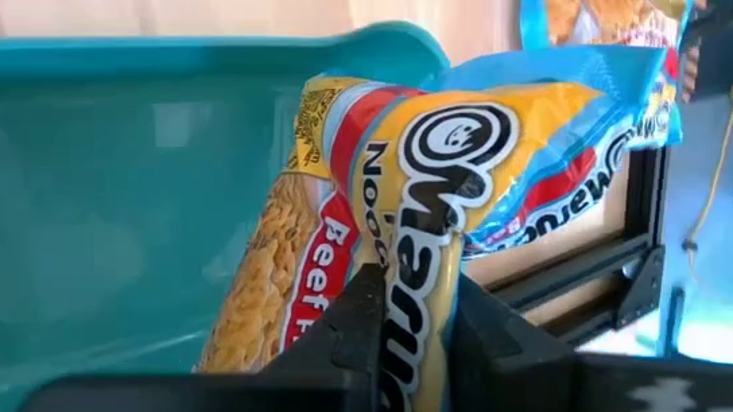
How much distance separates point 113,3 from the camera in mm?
167

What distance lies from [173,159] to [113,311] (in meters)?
0.070

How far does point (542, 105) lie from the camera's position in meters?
0.090

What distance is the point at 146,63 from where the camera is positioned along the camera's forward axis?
169mm

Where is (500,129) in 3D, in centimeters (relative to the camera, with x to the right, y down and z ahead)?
(2.6, -1.5, 8.8)

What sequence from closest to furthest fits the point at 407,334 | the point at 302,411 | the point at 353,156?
the point at 302,411
the point at 407,334
the point at 353,156

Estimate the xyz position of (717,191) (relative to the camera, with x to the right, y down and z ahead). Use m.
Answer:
(1.750, -0.070, 2.223)

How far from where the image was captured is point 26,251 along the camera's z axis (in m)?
0.166

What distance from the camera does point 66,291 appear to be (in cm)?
17.4

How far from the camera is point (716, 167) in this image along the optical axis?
2169 mm

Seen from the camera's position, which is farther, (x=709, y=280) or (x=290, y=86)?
(x=709, y=280)

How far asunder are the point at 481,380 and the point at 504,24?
251mm

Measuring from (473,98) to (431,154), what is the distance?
19 millimetres

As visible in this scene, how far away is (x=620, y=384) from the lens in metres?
0.036

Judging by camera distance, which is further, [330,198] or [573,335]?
[573,335]

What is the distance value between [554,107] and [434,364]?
0.056 meters

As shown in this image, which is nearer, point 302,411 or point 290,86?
point 302,411

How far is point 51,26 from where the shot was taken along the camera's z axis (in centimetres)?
15.8

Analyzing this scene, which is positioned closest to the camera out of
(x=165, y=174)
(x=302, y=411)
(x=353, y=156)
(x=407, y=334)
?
(x=302, y=411)

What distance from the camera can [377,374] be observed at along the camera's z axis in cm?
7.1

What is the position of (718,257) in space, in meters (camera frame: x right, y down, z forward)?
(1.892, 0.280, 2.384)

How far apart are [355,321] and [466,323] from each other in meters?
0.019

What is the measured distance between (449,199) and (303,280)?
0.195 feet
